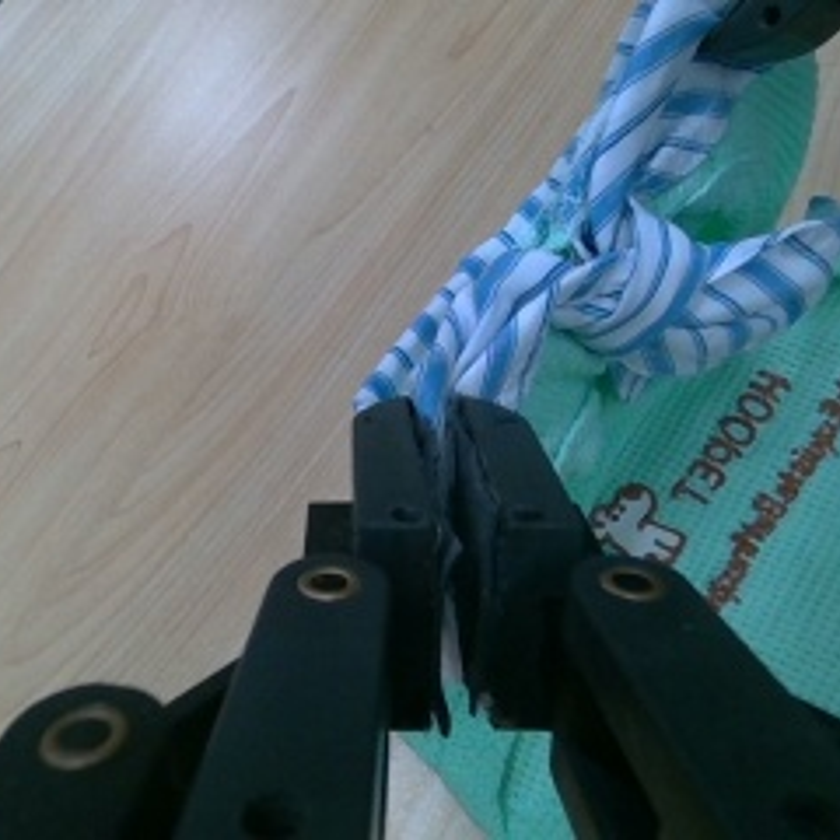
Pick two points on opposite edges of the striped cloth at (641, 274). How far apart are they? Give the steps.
Physical size: about 4.4 cm
Opposite edges: (532, 195), (744, 349)
Size in pixels = sqrt((744 - 532)^2 + (349 - 195)^2) = 262 px
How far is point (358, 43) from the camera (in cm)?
30.1
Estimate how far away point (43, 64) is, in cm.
34.2
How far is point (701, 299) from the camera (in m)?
0.112
